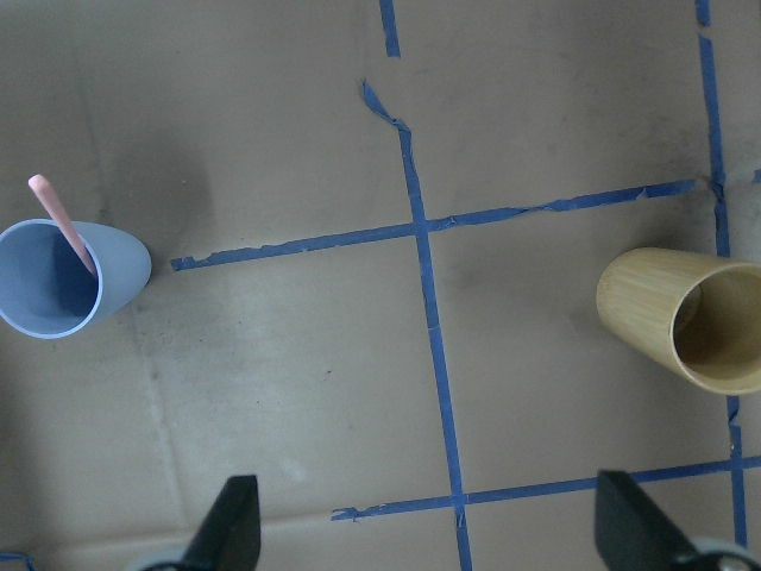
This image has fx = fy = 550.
### the move, not forward, that aims the claw at the pale-pink chopstick in centimeters?
left: 20.1 cm; up: 9.9 cm

### Going 30 cm along the direction the fingers point: short of the pale-pink chopstick still?
no

